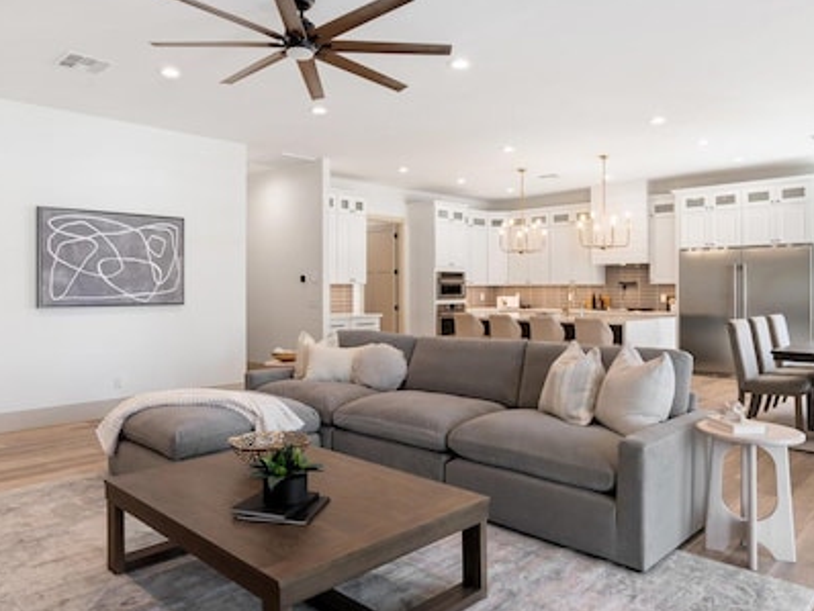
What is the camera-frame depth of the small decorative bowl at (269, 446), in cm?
258.0
